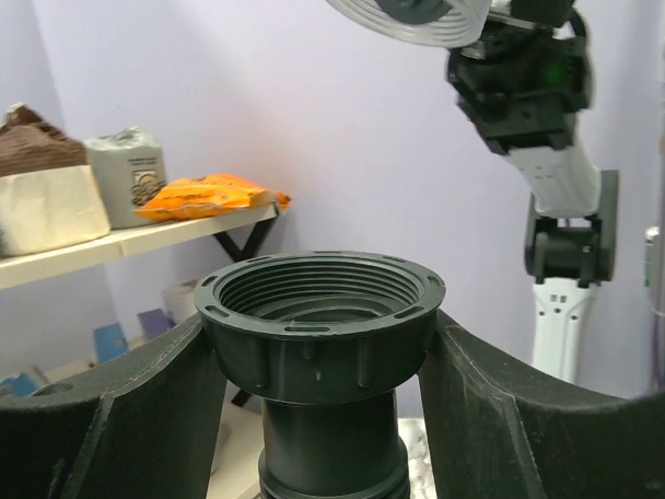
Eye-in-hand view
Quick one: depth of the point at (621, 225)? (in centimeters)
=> 67.6 cm
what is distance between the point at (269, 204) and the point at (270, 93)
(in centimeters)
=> 22.4 cm
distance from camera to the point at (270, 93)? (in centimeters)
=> 74.3 cm
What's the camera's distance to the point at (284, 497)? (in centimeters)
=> 11.4 cm
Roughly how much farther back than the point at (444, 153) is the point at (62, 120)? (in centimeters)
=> 13.0 cm
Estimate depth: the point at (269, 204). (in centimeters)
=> 64.5 cm
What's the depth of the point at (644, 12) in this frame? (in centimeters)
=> 59.6 cm
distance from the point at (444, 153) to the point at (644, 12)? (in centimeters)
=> 33.0 cm
